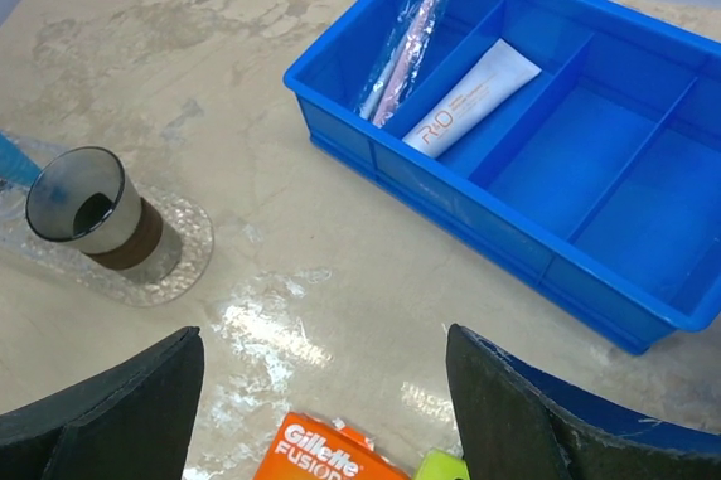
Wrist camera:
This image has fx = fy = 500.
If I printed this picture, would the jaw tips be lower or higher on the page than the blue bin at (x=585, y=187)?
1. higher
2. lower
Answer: 2.
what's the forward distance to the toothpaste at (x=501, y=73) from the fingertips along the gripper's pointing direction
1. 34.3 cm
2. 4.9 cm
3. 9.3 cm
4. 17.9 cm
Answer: 1.
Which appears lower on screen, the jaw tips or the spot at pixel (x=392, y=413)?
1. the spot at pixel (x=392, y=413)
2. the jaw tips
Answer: 1.
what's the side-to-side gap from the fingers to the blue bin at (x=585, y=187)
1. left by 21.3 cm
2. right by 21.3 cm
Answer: 2.
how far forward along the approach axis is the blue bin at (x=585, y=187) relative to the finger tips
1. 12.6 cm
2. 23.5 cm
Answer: 2.
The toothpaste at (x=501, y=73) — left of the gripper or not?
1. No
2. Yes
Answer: 1.
